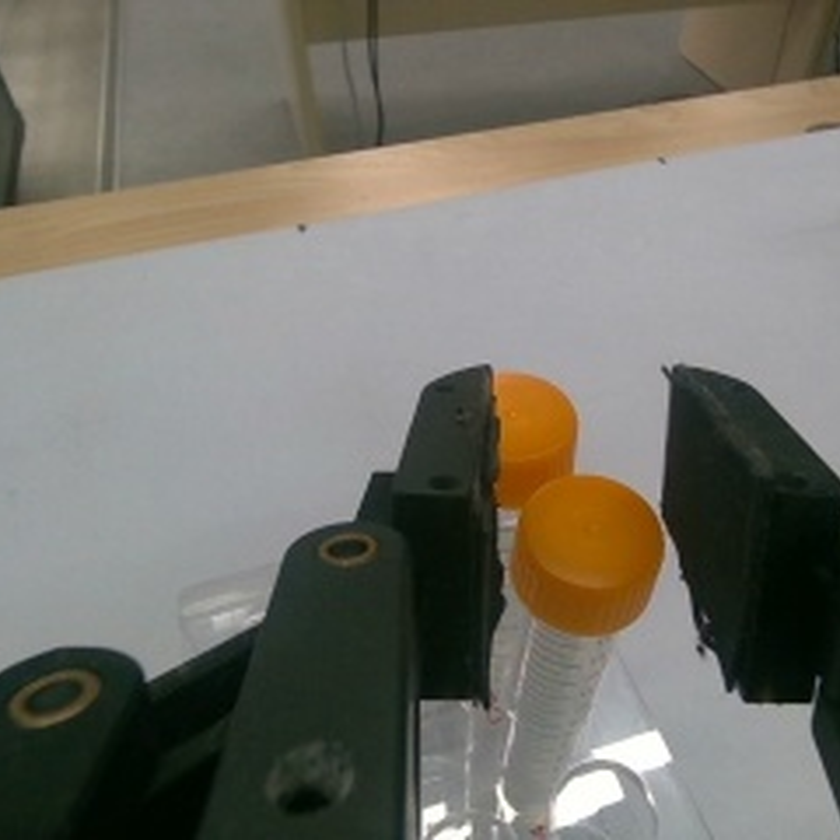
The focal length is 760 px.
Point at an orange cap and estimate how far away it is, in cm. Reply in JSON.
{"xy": [589, 547], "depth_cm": 9.0}
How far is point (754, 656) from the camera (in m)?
0.079
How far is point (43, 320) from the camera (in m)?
0.317
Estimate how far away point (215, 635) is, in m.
0.221
